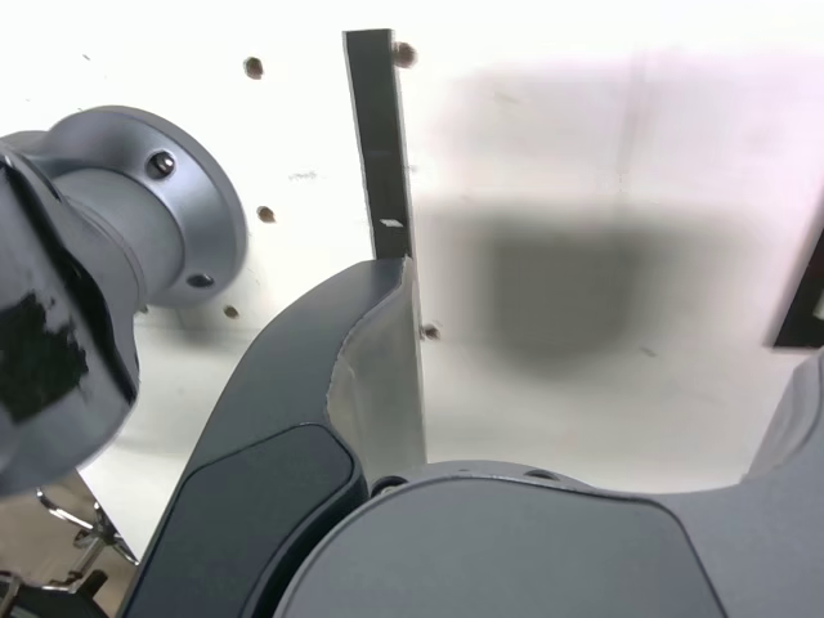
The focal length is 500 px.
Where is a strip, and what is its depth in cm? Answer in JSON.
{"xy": [380, 169], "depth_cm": 22.4}
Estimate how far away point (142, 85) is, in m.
0.22
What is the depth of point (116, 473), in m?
0.41
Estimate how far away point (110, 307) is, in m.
0.19
